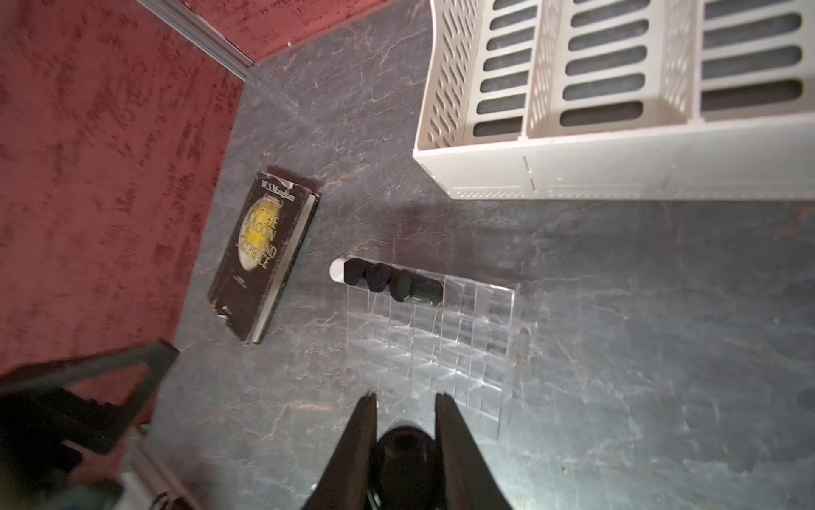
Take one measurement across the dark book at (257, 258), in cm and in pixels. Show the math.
Actual span: about 21.4 cm
Endpoints: (230, 327), (289, 182)
Span in pixels = sqrt((289 - 230)^2 + (327 - 182)^2) = 157 px
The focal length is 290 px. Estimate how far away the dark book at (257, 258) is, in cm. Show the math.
Distance from the camera = focal length * actual span / span in pixels = 290 * 21.4 / 157 = 39.5 cm
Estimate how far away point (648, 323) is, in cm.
20.1
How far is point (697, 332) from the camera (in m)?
0.19
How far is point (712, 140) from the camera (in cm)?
14.3
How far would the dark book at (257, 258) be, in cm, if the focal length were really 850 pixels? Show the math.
Distance from the camera = focal length * actual span / span in pixels = 850 * 21.4 / 157 = 115.9 cm
